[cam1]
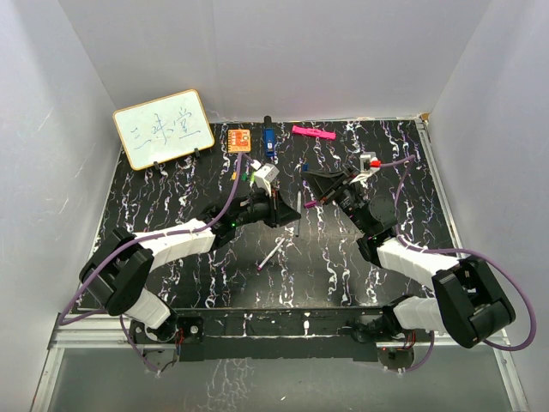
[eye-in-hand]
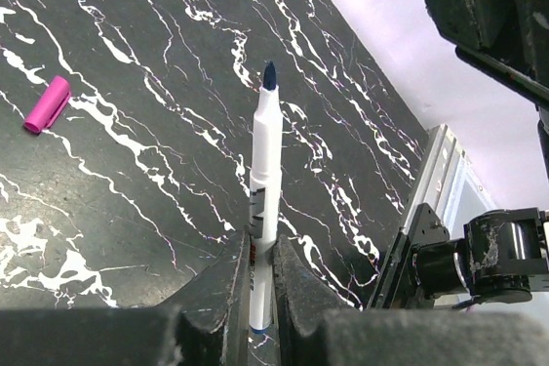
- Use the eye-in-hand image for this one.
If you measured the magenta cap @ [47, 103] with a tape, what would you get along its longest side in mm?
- Roughly 43 mm
